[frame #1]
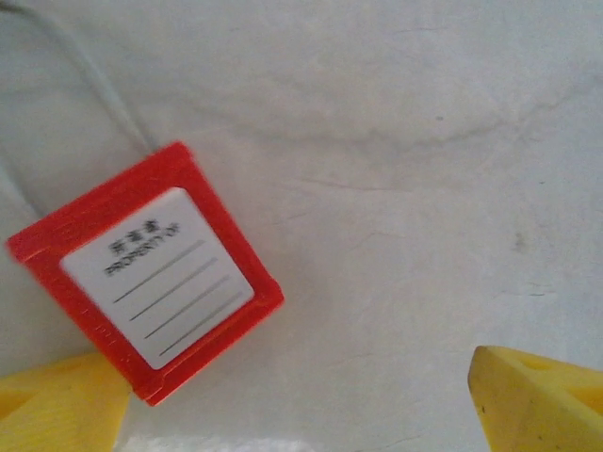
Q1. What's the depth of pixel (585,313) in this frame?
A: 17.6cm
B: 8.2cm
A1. A

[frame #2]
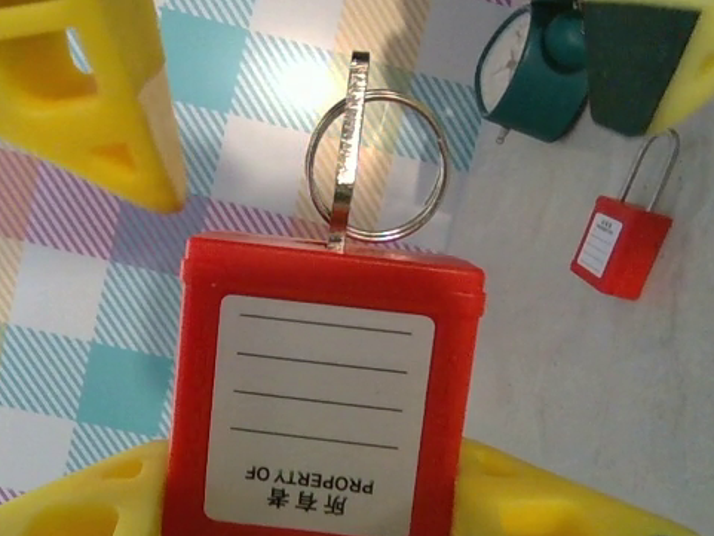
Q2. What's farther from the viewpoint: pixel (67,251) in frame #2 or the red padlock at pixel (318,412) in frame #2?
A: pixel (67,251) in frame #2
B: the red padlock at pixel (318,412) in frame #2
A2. A

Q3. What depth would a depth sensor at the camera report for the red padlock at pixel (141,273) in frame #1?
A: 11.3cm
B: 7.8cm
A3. B

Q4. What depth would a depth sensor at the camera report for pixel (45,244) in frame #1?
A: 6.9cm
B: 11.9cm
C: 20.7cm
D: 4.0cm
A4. A

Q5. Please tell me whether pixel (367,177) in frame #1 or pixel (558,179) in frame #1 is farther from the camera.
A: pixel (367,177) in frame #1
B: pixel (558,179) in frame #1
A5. B

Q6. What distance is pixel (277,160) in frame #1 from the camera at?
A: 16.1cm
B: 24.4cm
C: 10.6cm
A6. C

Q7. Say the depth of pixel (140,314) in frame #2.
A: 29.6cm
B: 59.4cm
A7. B

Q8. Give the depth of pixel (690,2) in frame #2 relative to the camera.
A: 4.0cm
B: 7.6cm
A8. B

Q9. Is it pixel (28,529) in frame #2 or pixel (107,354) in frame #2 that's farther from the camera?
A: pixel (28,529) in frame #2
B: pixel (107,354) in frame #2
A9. B

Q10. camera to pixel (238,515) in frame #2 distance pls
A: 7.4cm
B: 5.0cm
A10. A

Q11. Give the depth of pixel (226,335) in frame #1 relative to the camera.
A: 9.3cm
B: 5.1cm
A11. A

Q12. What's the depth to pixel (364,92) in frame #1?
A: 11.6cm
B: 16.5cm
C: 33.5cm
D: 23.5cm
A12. A

